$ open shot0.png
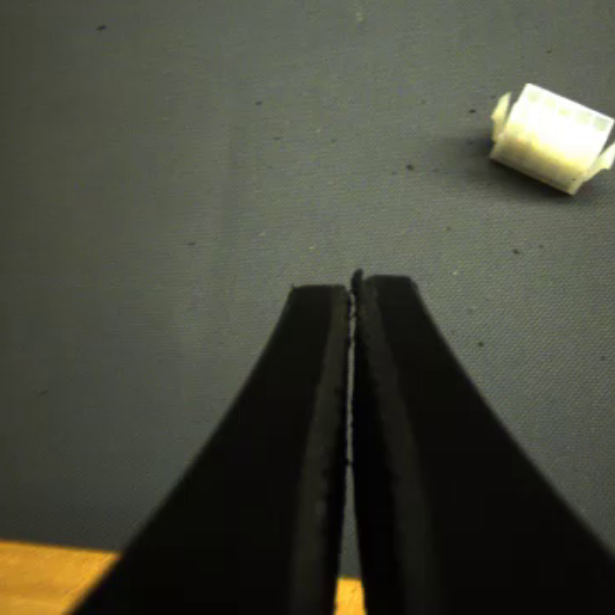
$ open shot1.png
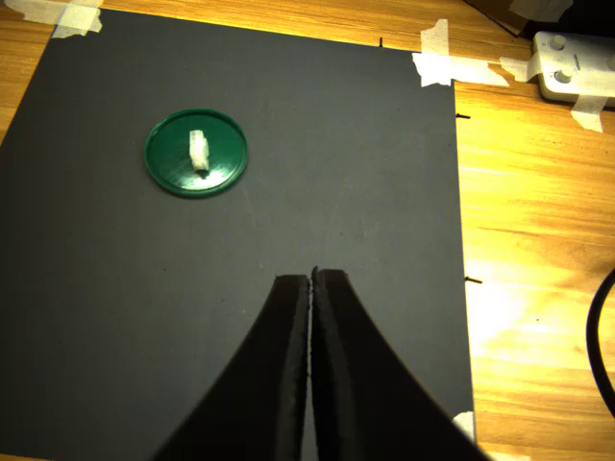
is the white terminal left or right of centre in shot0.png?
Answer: right
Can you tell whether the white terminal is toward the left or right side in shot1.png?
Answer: left
